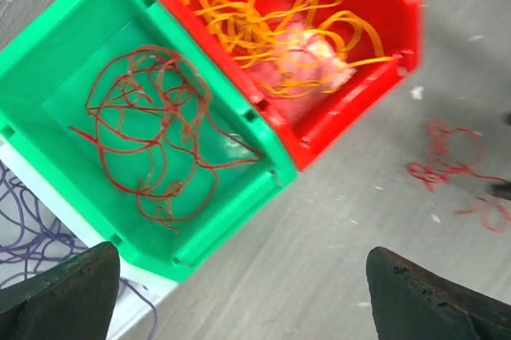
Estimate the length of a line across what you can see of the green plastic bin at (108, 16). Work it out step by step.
Real size ≈ 18.1 cm
Opposite edges: (35, 20), (232, 232)
Apparent size = √((232 - 35)² + (232 - 20)²) = 289 px
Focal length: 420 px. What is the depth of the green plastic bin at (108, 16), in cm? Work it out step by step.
Depth = focal length · real size / apparent size = 420 · 18.1 / 289 = 26.3 cm
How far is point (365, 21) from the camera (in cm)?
29.7
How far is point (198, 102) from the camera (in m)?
0.313
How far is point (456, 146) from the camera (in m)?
0.344
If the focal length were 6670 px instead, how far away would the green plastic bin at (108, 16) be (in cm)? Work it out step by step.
Depth = focal length · real size / apparent size = 6670 · 18.1 / 289 = 417.7 cm
